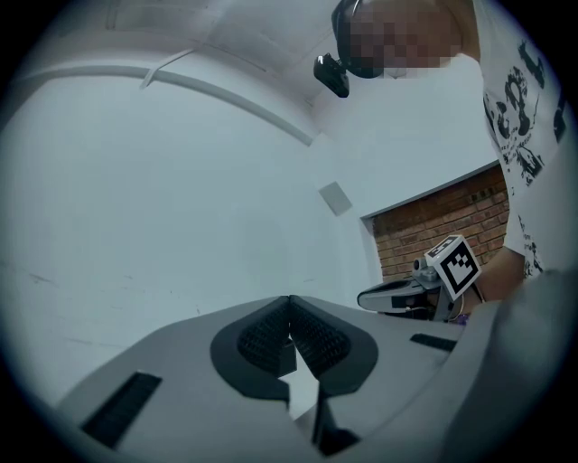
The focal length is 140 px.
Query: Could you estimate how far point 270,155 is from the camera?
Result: 75.0 centimetres
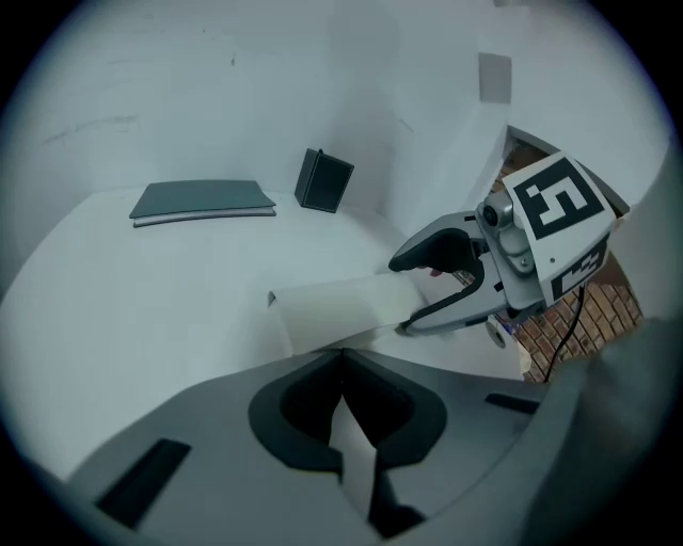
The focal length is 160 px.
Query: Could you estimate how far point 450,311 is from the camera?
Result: 11.9 centimetres
